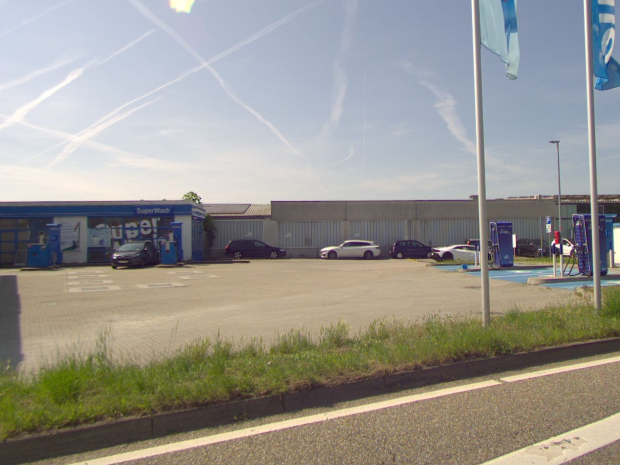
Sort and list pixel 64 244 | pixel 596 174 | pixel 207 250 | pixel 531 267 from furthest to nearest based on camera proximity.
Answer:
pixel 207 250 → pixel 64 244 → pixel 531 267 → pixel 596 174

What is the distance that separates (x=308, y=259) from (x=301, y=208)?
19.7 feet

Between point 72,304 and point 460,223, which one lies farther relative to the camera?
point 460,223

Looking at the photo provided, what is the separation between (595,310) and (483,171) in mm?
3144

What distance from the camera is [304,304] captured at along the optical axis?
12463mm

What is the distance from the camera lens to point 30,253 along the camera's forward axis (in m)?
28.3

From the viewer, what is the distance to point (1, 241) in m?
31.8

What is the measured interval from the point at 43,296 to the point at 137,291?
260 centimetres

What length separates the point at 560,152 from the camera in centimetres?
2495

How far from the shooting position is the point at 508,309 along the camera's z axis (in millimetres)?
10898

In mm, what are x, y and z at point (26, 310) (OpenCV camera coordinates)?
(-6789, 1807, 12471)

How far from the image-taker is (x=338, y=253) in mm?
38582

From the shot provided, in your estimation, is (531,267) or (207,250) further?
(207,250)

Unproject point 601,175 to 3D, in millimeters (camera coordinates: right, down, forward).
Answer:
(4701, -878, 7823)

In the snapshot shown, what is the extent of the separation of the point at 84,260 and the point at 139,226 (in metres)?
3.90

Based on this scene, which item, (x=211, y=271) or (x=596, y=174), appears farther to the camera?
(x=211, y=271)

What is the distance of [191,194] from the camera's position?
40.1 meters

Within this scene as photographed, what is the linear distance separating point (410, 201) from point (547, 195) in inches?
506

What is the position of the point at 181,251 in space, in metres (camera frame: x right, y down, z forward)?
(-7.81, 1.10, 31.12)

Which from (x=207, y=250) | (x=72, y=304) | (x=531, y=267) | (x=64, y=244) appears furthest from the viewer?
(x=207, y=250)

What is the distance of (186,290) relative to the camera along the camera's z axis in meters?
16.1

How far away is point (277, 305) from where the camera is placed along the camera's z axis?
488 inches

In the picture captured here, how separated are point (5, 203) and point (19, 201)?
0.77 metres
